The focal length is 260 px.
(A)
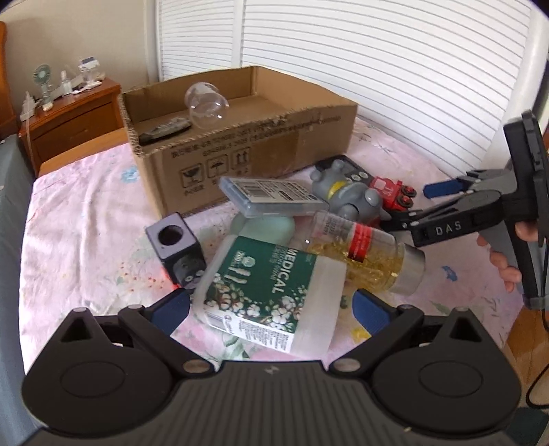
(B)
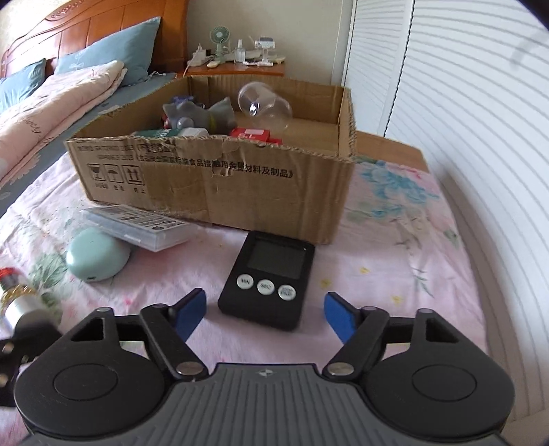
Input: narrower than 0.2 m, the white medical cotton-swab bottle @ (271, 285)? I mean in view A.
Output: yes
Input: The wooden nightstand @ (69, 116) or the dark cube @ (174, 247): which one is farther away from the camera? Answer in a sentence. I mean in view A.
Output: That's the wooden nightstand.
